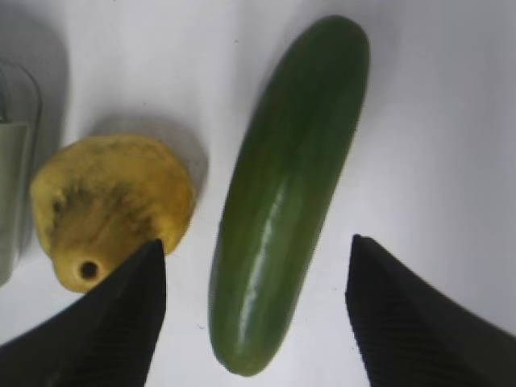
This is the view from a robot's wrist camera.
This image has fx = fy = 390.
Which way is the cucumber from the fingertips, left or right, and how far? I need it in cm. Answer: Right by 1.6 centimetres
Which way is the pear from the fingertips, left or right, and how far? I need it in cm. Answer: Left by 5.7 centimetres
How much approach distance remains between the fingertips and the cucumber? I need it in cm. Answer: 5.7 centimetres
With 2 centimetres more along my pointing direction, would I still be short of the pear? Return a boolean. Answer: True
